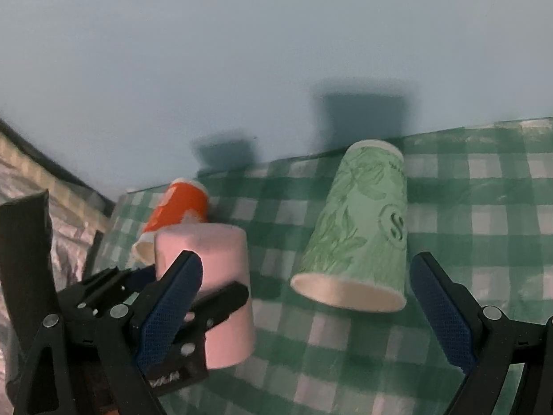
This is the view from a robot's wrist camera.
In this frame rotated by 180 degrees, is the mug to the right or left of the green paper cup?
right
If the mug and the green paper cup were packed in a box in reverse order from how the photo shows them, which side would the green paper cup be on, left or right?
left
